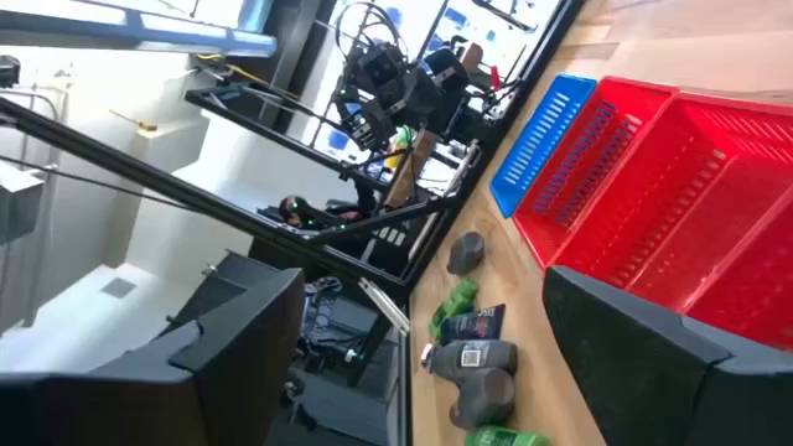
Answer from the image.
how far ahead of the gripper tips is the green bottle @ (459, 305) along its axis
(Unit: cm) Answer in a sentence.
To be level with the green bottle @ (459, 305), the gripper must still advance 37.2 centimetres.
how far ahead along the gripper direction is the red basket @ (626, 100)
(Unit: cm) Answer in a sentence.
The approach-axis offset between the TCP and the red basket @ (626, 100) is 26.0 centimetres.
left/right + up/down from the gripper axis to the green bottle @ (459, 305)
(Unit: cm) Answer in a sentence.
The sideways and vertical offset from the gripper's axis to the green bottle @ (459, 305) is 7.6 centimetres right and 23.9 centimetres down.
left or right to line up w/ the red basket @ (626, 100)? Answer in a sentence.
To reach the red basket @ (626, 100), the hand has to go right.
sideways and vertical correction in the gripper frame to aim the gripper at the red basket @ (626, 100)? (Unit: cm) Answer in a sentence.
The in-plane displacement from the gripper axis to the red basket @ (626, 100) amounts to 18.7 centimetres right and 3.2 centimetres up.
